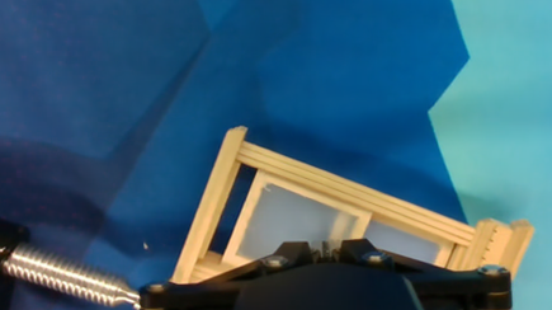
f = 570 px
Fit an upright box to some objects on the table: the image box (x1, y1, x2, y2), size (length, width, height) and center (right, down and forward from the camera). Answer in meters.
wooden frame: [171, 127, 534, 283], [0.151, 0.076, 0.021], [0.036, 0.042, 0.278] m

